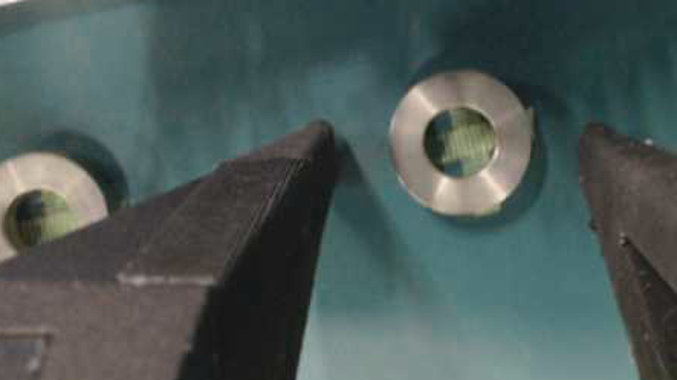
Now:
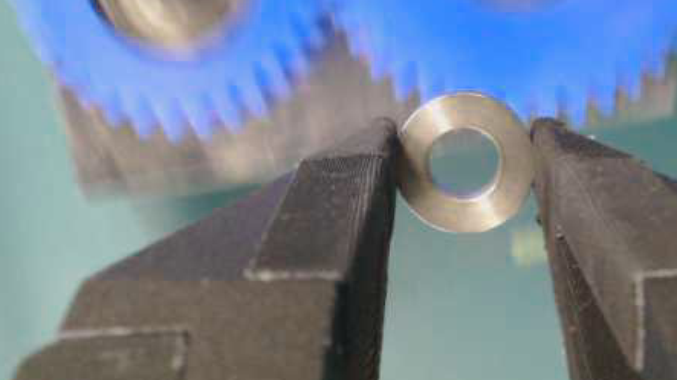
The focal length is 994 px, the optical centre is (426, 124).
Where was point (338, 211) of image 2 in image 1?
on the gripper
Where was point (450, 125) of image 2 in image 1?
moved
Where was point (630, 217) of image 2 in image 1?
on the gripper
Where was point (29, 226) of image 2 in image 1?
out of view
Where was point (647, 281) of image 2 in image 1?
on the gripper
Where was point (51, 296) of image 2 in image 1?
out of view
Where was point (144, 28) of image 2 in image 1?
out of view
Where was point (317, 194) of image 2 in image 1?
on the gripper
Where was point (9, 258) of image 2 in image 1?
out of view
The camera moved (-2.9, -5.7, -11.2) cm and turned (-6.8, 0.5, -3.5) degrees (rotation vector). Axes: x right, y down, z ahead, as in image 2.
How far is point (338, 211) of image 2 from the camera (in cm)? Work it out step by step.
Same point in image 1: it moves with the camera, so can't triangulate
Estimated depth ≈ 11.1 cm
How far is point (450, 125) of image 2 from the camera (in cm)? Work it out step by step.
Same point in image 1: it moved, so can't triangulate
Estimated depth ≈ 16.5 cm
